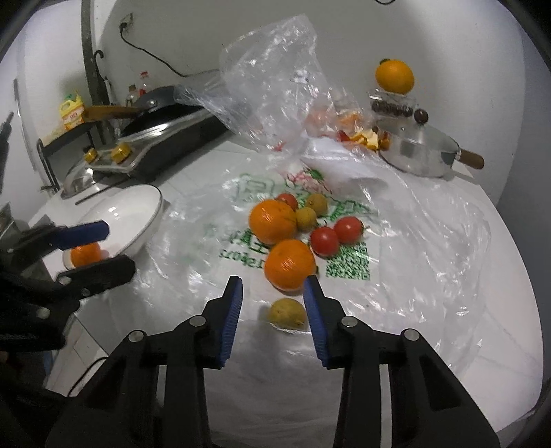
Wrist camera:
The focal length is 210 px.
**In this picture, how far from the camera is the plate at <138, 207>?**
10.9 inches

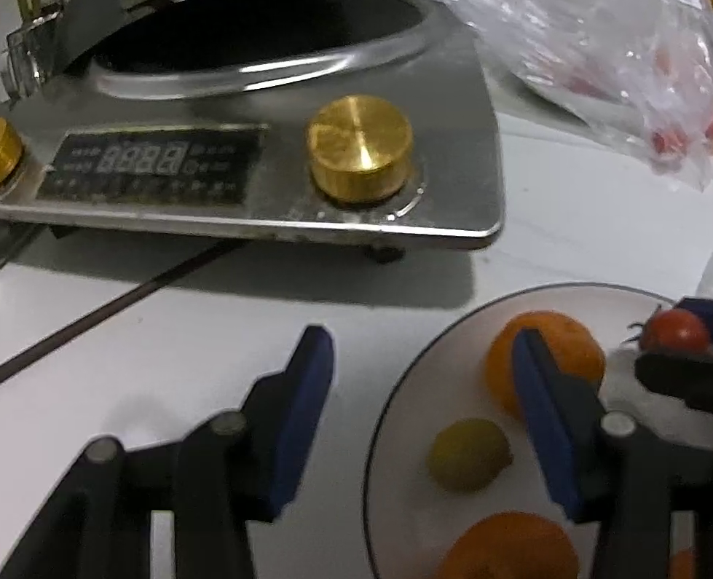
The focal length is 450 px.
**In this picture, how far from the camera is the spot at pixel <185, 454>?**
2.9 inches

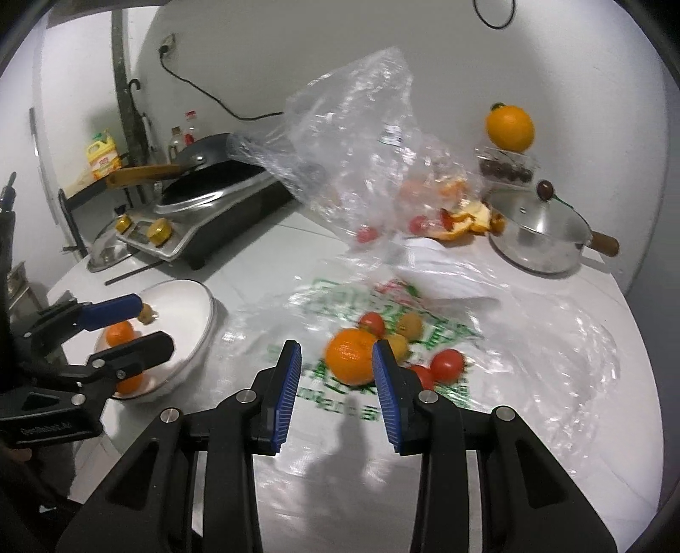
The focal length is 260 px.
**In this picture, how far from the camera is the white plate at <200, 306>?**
10.5 inches

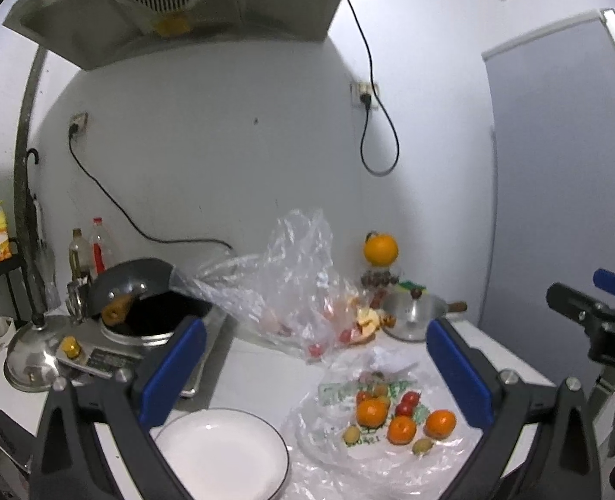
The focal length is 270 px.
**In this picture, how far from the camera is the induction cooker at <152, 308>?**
18.3 inches

